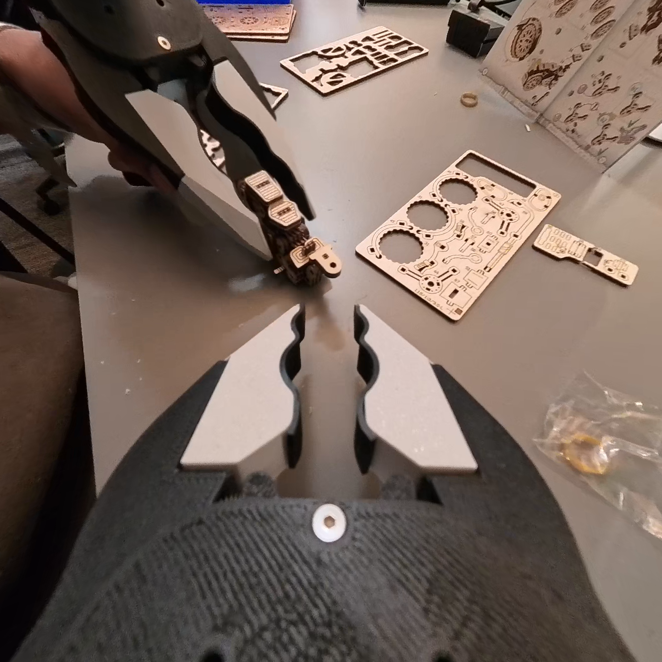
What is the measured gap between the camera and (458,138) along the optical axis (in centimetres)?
27.4

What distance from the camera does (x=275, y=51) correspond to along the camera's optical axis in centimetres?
35.1

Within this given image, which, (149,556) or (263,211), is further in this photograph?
(263,211)

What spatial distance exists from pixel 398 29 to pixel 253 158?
0.376 metres

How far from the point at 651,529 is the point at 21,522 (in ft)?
0.976

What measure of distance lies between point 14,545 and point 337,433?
0.499 feet

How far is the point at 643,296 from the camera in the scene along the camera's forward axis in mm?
195

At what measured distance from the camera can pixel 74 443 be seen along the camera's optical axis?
0.510ft

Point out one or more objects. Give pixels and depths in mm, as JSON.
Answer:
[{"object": "assembly", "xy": [286, 236], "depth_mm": 176}]

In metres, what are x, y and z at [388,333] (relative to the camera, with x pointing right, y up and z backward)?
(0.022, -0.001, -0.108)

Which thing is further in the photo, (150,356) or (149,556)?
(150,356)

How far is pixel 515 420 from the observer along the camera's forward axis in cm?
15.9

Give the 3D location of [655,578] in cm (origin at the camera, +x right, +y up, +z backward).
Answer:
(14.9, -11.4, -12.8)

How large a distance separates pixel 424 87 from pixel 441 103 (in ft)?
0.118

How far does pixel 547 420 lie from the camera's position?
6.23 inches

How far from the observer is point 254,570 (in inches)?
1.74

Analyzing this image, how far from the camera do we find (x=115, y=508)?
5.5cm
